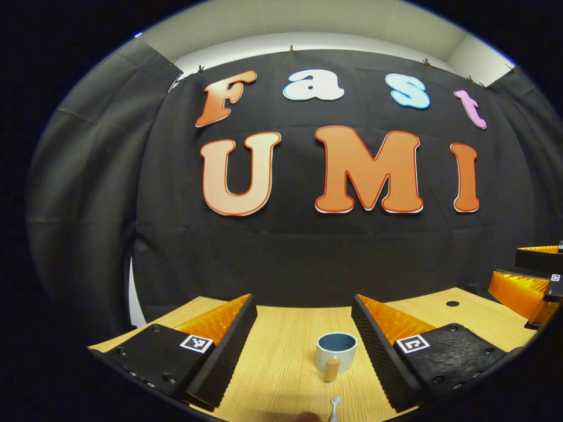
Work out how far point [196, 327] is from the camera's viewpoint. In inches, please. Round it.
3 in
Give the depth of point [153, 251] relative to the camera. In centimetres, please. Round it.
62 cm
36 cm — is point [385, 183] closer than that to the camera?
no
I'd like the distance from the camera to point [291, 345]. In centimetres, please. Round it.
33 cm
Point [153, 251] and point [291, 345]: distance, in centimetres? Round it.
63 cm
